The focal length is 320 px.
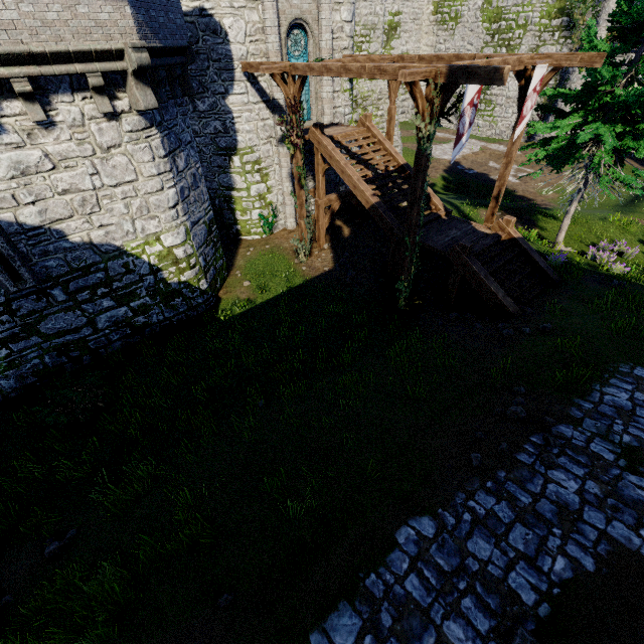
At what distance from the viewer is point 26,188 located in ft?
27.2

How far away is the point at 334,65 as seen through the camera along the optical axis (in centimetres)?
994

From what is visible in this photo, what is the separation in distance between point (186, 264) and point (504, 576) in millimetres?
12154

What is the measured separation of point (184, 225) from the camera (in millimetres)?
11477

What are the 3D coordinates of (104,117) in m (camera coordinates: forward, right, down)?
(8.58, -5.80, -5.46)

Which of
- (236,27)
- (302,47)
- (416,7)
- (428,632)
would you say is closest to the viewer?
(428,632)

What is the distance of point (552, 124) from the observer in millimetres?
12664

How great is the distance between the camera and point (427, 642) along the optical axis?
3.96 meters

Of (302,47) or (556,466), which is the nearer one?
(556,466)

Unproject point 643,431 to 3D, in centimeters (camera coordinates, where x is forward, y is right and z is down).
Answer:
(569, 568, 193)

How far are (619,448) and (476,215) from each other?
558 inches

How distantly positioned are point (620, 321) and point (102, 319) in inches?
609

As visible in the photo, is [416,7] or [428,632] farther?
[416,7]

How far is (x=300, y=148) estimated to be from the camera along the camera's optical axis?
520 inches

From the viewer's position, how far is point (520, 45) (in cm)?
2777

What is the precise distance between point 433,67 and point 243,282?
419 inches

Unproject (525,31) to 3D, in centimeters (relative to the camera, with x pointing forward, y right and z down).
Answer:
(2712, 1717, -2445)

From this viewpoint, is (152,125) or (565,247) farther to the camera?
(565,247)

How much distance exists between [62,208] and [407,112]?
3676 cm

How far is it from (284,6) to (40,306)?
1499 centimetres

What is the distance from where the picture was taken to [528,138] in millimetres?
30203

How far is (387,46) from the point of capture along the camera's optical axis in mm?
30875

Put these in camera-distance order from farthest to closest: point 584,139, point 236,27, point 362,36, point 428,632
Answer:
point 362,36
point 236,27
point 584,139
point 428,632
